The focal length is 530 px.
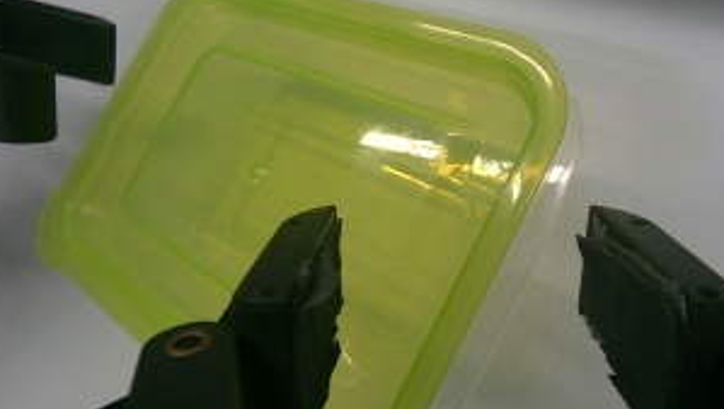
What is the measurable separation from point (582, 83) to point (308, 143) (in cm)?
9.5

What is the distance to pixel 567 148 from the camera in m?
0.155

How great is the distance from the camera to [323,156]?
0.623 ft

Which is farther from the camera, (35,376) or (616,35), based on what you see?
(35,376)

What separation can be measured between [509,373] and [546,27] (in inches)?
4.42

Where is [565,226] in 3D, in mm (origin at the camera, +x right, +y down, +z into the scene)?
(60, 6, 149)

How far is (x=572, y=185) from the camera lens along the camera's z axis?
0.497 feet

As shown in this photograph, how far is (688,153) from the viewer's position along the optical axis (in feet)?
0.451

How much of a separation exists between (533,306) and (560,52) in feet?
0.271

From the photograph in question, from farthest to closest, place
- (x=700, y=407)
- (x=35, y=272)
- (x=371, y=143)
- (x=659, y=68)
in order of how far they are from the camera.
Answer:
(x=35, y=272)
(x=371, y=143)
(x=659, y=68)
(x=700, y=407)

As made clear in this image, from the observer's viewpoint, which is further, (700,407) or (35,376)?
(35,376)

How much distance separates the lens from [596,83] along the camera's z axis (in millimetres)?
157

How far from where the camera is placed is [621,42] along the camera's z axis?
0.514ft

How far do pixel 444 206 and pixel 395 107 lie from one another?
0.125 feet

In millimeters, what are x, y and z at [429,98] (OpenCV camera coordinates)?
(22, -33, 164)

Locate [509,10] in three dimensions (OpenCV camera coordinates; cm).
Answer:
(5.2, -6.8, 18.0)

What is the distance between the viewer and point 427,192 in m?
0.164

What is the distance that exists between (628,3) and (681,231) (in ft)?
0.248

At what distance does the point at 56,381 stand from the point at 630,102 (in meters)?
0.248

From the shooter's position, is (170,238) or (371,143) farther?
(170,238)

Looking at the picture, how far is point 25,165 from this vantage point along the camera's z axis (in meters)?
0.296

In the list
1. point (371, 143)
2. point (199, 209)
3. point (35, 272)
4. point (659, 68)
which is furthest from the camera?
point (35, 272)

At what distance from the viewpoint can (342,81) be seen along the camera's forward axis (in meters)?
0.183
